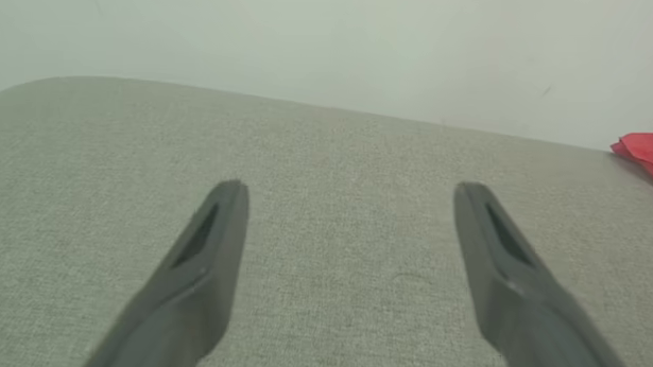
Prompt: Would you say the spot at [116, 286] lies more than 400 mm from where the camera is? (yes/no)
Response: no

Prompt: Distance of the spot at [360, 47] from the lens? (in mm)
Response: roughly 621 mm

Prompt: Please report the distance between the lens and the spot at [425, 232]. (in mm)
Response: roughly 313 mm

Prompt: Find the distance between the spot at [207, 64] and the camera. (in mm)
Response: roughly 639 mm

Prompt: For this image, determine the depth of the spot at [287, 182]. (in mm)
Response: roughly 343 mm

